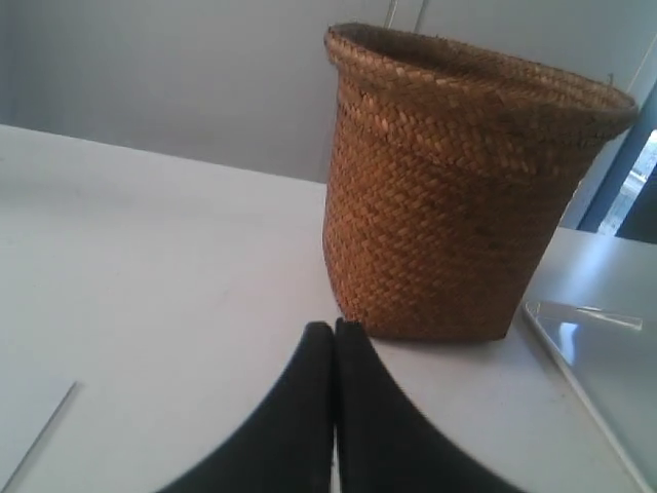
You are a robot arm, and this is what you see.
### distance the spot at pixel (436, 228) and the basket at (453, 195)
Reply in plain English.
They're about 0.032 m apart.

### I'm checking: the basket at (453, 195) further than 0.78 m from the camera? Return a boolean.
False

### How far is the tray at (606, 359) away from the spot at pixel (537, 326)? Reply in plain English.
About 0.070 m apart.

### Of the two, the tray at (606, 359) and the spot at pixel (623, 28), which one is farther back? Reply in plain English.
the spot at pixel (623, 28)

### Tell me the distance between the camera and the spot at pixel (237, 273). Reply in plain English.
The spot at pixel (237, 273) sits about 0.494 m away.

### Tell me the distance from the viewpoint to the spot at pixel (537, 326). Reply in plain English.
The depth is 0.531 m.

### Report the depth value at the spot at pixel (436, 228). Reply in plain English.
0.372 m, roughly.

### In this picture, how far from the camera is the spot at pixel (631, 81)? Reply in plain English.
It's 1.060 m away.

